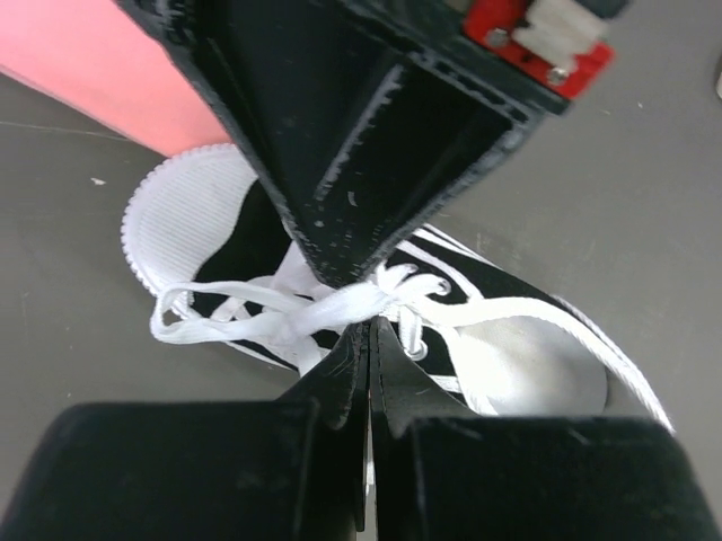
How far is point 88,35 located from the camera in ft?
0.694

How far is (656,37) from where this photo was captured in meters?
0.266

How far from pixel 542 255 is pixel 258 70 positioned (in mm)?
204

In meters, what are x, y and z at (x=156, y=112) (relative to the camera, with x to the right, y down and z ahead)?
(-0.104, -0.079, 0.216)

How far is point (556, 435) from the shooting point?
0.033 m

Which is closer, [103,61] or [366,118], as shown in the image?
[366,118]

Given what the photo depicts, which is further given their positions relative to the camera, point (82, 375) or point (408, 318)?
point (82, 375)

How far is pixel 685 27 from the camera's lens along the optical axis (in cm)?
26.8

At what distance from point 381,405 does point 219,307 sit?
0.124m

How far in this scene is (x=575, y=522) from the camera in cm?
2.9

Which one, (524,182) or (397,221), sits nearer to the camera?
(397,221)

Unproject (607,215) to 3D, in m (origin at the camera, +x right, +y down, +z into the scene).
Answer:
(0.140, -0.032, 0.254)

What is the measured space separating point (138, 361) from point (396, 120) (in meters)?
0.194

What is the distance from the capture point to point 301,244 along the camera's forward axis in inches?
4.72

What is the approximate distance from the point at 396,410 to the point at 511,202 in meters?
0.199

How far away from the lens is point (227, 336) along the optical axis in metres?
0.185

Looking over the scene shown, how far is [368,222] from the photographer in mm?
110

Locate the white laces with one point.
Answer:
[260,316]
